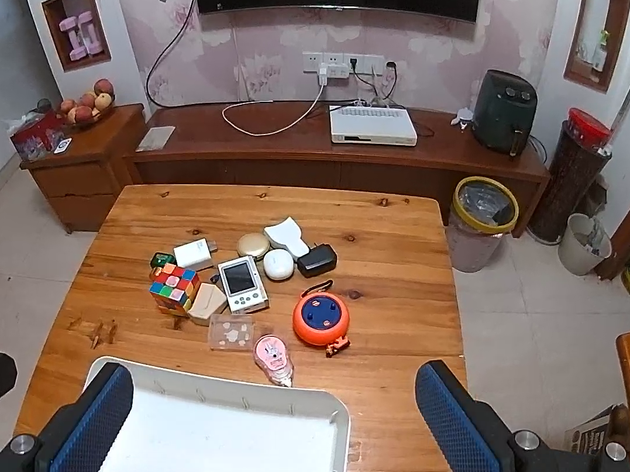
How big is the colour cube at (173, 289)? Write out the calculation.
Actual span ~ 6.5 cm
Endpoints: (153, 281), (194, 298)
Apparent span = sqrt((194 - 153)**2 + (298 - 281)**2) = 44 px
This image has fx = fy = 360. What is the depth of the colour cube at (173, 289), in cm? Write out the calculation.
Distance from the camera = focal length * actual span / apparent span = 360 * 6.5 / 44 = 53.2 cm
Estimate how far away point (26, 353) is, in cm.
122.2
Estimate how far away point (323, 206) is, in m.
0.654
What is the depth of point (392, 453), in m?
0.387
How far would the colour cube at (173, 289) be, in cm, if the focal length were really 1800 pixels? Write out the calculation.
Distance from the camera = focal length * actual span / apparent span = 1800 * 6.5 / 44 = 265.9 cm
